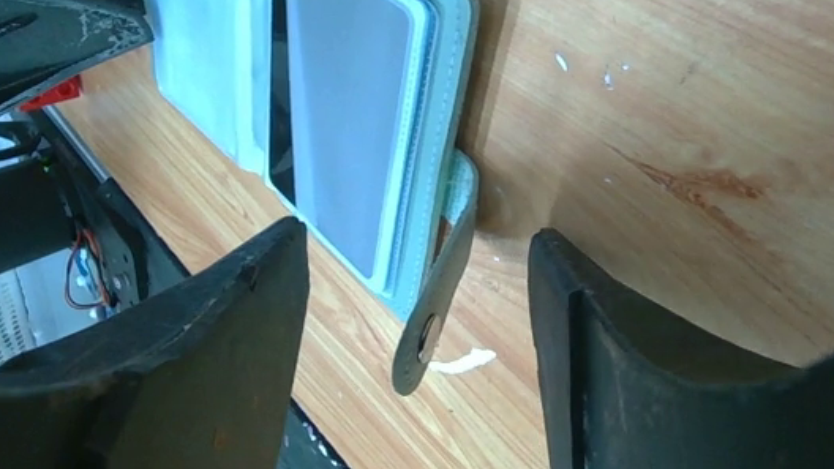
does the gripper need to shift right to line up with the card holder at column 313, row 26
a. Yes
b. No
b
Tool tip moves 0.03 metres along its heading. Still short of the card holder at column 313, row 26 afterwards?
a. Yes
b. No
a
